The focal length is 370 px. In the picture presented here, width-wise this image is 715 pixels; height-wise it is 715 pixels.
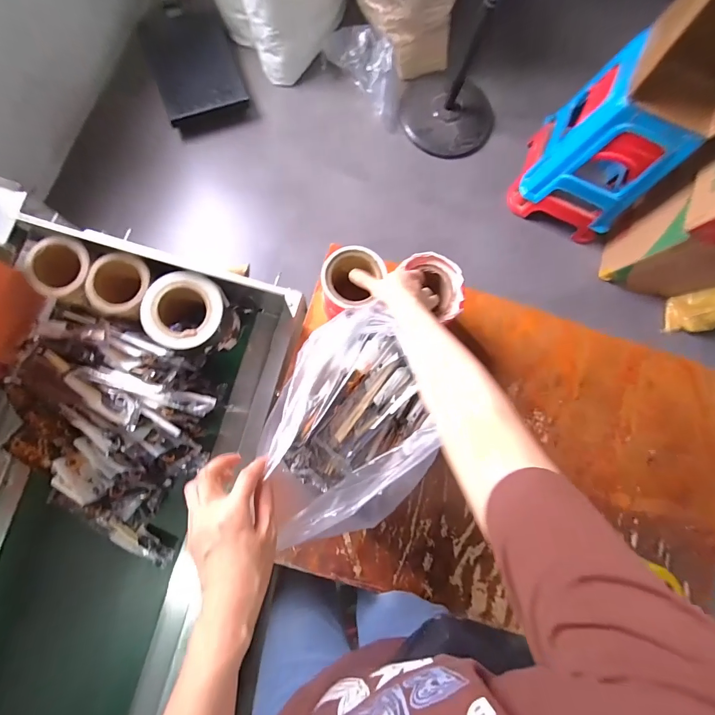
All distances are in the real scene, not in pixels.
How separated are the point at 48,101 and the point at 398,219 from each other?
133.8cm

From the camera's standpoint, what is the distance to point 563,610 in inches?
8.37

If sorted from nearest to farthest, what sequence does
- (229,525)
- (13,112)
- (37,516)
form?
(229,525), (37,516), (13,112)

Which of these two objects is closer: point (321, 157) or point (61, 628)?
point (61, 628)

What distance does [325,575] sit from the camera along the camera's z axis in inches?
26.71

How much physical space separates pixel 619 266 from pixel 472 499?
153.2 centimetres

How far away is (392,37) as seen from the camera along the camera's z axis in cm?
135.2

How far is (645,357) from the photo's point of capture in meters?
0.770

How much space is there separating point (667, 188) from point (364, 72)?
1.147 m

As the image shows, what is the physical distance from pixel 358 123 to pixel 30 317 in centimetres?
131.1

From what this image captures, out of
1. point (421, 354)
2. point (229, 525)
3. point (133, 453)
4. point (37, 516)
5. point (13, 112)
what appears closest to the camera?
point (229, 525)

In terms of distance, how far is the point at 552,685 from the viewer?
20.1 cm

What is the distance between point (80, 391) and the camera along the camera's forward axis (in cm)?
61.7

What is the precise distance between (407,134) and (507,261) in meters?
0.727

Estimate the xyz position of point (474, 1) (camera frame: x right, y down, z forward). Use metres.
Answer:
(0.431, -1.316, 1.365)

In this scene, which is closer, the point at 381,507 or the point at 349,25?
the point at 381,507

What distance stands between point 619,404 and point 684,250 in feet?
2.607

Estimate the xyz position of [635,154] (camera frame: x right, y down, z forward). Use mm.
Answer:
(821, -600, 1103)

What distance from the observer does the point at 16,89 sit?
3.969ft

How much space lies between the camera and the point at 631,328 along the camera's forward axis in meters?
1.555

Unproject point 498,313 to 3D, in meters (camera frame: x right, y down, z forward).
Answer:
(0.287, -0.090, 0.762)

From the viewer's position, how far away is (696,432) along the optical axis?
76.5 cm

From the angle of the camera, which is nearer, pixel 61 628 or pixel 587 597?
pixel 587 597
